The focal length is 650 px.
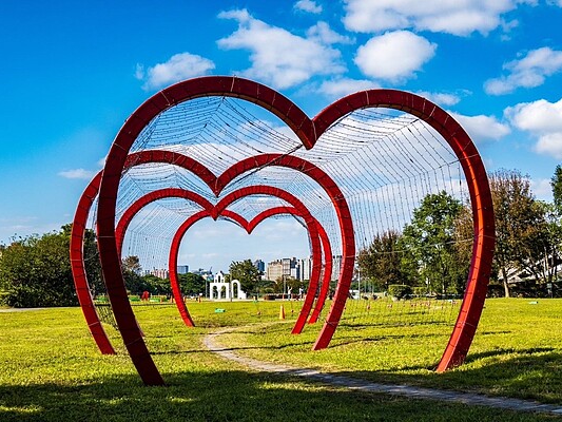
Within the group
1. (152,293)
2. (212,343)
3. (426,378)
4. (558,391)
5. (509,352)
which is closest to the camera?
(558,391)

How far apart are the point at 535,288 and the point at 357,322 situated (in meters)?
31.6

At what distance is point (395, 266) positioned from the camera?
59.4 metres

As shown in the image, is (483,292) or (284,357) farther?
(284,357)

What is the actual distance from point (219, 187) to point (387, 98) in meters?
5.36

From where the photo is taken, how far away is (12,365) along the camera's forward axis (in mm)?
12432

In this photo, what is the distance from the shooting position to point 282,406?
8.02 meters

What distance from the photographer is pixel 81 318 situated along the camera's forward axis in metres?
29.3

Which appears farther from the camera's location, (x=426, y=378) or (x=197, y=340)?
(x=197, y=340)

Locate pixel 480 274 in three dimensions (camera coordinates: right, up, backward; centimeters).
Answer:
(343, -110, -1114)

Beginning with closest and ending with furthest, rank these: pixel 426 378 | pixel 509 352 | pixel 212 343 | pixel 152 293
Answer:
pixel 426 378
pixel 509 352
pixel 212 343
pixel 152 293

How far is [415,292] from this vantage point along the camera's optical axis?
2005 inches

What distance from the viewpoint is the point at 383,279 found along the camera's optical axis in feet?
196

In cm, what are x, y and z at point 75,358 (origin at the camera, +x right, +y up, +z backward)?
(-428, -306, -1344)

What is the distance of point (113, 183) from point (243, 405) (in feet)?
12.7

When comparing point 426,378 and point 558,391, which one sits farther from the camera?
point 426,378

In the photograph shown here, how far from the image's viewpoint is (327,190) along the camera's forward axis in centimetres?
1562

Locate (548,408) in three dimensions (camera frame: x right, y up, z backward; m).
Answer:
(3.23, -2.39, -7.82)

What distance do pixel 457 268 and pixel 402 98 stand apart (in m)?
33.9

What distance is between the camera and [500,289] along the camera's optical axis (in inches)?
2102

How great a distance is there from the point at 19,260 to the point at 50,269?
233 centimetres

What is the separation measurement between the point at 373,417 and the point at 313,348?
7312 mm

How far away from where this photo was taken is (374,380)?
33.7ft
